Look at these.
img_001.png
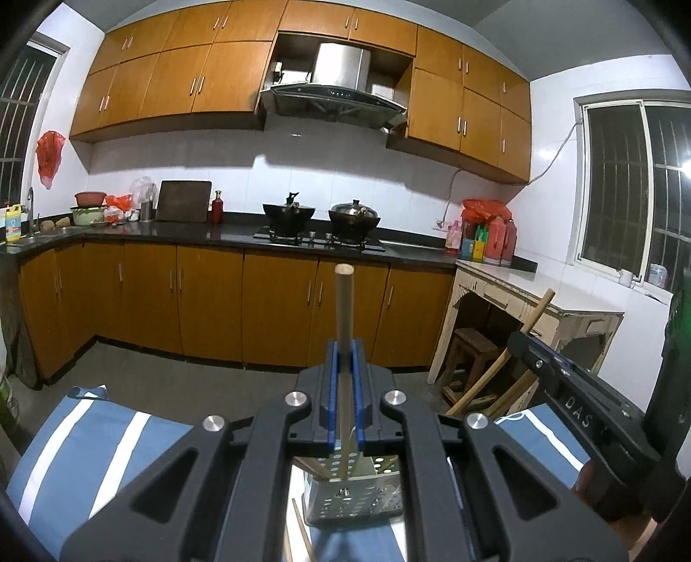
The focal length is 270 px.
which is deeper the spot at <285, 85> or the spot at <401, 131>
Of the spot at <285, 85> and the spot at <401, 131>, the camera is farther from the spot at <401, 131>.
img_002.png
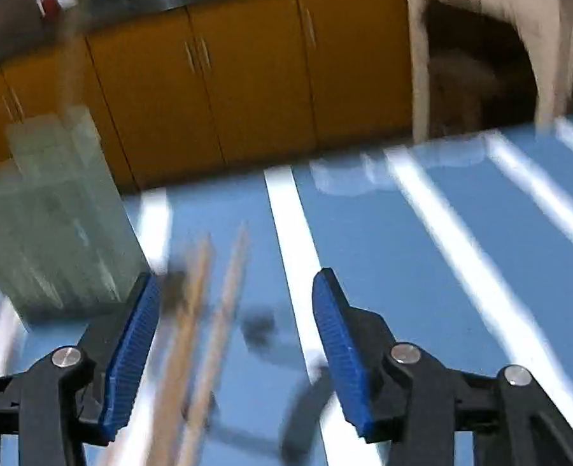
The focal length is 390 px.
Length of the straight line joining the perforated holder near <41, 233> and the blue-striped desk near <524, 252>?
Going straight from the perforated holder near <41, 233> to the blue-striped desk near <524, 252> covers 0.37 m.
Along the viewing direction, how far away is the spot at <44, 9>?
In camera coordinates, the spot at <44, 9> has a depth of 1.38 m.
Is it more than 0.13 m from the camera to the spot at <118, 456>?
yes
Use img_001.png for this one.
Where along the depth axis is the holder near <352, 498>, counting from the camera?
Measured from the camera, the holder near <352, 498> is 0.20 m away.
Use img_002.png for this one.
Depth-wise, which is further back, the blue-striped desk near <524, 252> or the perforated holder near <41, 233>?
Out of the blue-striped desk near <524, 252> and the perforated holder near <41, 233>, the one further from the camera is the blue-striped desk.
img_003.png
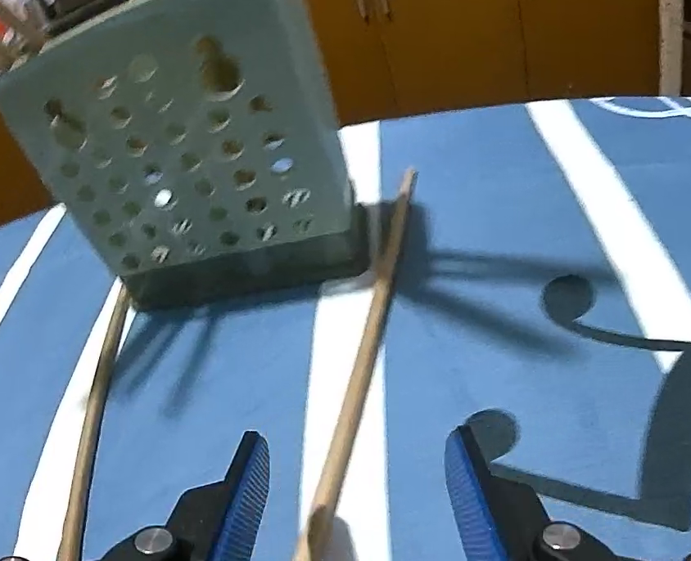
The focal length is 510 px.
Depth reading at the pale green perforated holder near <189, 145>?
Looking through the camera, the pale green perforated holder near <189, 145> is about 0.19 m away.
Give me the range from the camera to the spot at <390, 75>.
As far as I can tell, the spot at <390, 75> is 1.31 m from the camera.
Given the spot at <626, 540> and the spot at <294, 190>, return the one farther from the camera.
Ranking the spot at <626, 540> and the spot at <294, 190> by depth, the farther comes out as the spot at <294, 190>.
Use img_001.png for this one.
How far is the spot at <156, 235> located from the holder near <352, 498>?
Straight-line distance, the spot at <156, 235> to the holder near <352, 498>: 1.47 m.
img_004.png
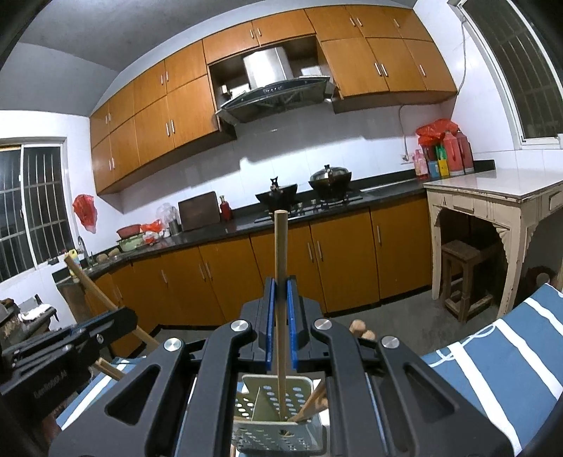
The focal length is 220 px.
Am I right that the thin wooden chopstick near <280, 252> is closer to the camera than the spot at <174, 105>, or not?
yes
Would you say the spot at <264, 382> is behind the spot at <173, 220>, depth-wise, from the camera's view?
no
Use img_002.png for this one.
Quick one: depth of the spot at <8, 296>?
The spot at <8, 296> sits 0.26 m from the camera.
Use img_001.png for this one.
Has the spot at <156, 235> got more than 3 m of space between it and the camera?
no
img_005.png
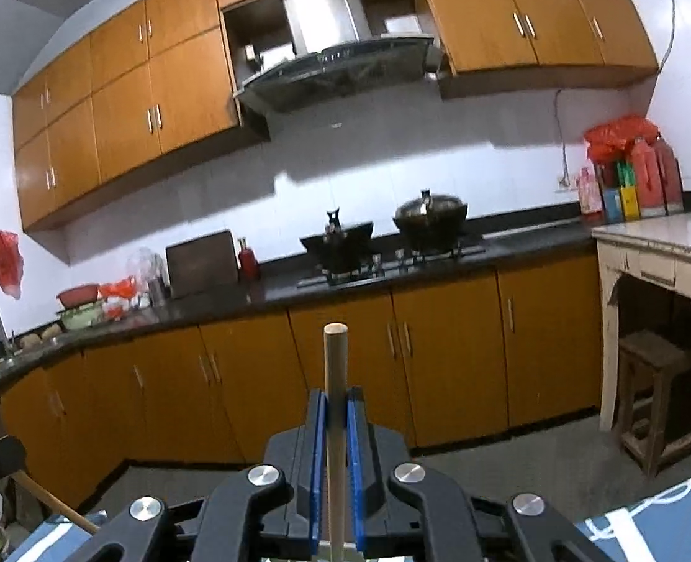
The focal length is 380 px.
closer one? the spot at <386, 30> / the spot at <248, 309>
The spot at <386, 30> and the spot at <248, 309> differ in depth, and the closer of them is the spot at <248, 309>.
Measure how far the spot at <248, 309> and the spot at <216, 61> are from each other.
The 3D distance between the spot at <248, 309> and the spot at <216, 61> comes to 1.11 m.
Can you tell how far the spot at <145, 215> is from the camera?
The distance between the lens and the spot at <145, 215> is 2.01 m.
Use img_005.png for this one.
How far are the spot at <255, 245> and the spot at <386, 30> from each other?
The distance of the spot at <255, 245> from the spot at <386, 30> is about 1.33 m.
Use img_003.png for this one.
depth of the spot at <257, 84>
The photo places the spot at <257, 84> at a depth of 0.17 m.
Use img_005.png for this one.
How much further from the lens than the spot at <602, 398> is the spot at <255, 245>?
Along the optical axis, the spot at <255, 245> lies beyond the spot at <602, 398> by 0.75 m.
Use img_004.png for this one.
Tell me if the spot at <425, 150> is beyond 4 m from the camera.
no
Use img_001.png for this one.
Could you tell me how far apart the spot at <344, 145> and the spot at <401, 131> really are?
The real-world distance between the spot at <344, 145> and the spot at <401, 131> is approximately 0.43 m.
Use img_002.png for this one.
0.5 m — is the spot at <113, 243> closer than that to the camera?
yes
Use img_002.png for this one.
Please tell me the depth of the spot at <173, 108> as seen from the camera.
The spot at <173, 108> appears at a camera distance of 1.35 m.
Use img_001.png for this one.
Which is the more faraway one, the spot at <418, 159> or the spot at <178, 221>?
Of the two, the spot at <418, 159> and the spot at <178, 221>, the farther is the spot at <418, 159>.
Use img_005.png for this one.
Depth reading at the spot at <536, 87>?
The spot at <536, 87> appears at a camera distance of 1.57 m.
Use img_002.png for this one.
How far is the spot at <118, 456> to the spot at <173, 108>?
The estimated distance from the spot at <173, 108> to the spot at <118, 456> is 1.33 m.
